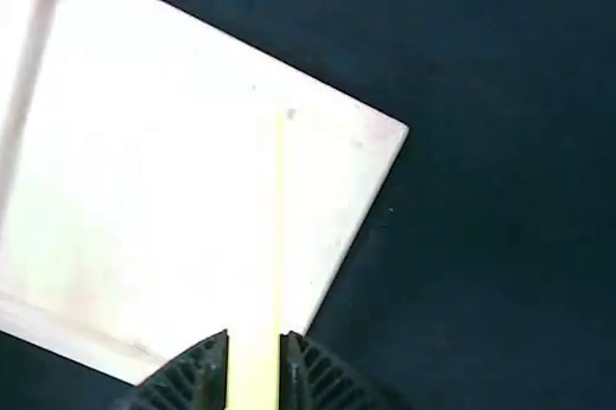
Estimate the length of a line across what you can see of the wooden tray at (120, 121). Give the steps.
Actual span ≈ 12.1 cm
Edges: (79, 361), (216, 30)
Span in the image = sqrt((216 - 79)^2 + (361 - 30)^2) = 358 px
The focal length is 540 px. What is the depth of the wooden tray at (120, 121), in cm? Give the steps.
Depth = focal length * actual span / span in the image = 540 * 12.1 / 358 = 18.3 cm
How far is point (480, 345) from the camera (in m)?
0.193
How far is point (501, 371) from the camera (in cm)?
19.6
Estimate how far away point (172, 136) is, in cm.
17.0
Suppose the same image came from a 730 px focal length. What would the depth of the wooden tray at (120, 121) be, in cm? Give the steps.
Depth = focal length * actual span / span in the image = 730 * 12.1 / 358 = 24.7 cm
